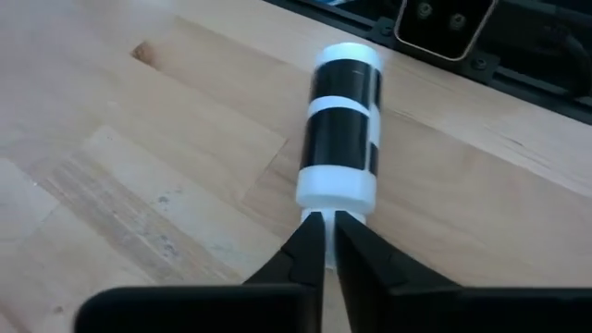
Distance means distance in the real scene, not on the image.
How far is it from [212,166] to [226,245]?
0.04m

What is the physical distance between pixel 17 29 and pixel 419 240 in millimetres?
305

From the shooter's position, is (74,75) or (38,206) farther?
(74,75)

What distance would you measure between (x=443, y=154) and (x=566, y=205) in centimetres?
5.9

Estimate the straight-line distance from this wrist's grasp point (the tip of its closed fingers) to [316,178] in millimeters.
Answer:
16

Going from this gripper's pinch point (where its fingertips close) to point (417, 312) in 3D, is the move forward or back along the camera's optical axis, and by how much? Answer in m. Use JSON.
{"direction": "back", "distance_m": 0.063}

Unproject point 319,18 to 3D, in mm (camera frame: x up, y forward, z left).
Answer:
(105, 206, -15)

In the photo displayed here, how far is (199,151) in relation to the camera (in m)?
0.16

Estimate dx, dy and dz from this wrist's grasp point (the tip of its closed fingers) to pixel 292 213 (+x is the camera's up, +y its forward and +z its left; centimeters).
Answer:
(-0.2, 3.5, 1.3)

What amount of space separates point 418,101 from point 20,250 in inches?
8.58

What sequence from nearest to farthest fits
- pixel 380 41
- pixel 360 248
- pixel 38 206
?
1. pixel 360 248
2. pixel 38 206
3. pixel 380 41

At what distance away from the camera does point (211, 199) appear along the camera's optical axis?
15.0cm

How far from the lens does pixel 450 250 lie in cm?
13.4

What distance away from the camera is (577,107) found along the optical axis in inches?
6.37

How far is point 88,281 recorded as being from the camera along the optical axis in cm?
13.5

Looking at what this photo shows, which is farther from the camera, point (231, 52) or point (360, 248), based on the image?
point (231, 52)

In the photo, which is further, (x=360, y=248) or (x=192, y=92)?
(x=192, y=92)

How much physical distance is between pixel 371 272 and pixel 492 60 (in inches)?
6.49

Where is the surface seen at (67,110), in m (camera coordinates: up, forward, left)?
(0.036, 0.181, 0.141)

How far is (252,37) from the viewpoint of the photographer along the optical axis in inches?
7.90

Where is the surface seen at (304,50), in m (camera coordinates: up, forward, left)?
(0.077, 0.193, -0.004)

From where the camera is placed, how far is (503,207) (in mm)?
141

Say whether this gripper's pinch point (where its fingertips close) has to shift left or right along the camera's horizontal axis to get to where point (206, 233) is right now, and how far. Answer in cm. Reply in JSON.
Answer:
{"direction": "left", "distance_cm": 5.4}

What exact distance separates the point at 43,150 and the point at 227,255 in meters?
0.13

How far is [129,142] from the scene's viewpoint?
0.550 feet

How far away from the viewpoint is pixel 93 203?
0.498 ft

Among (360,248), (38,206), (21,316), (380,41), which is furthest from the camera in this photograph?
(380,41)
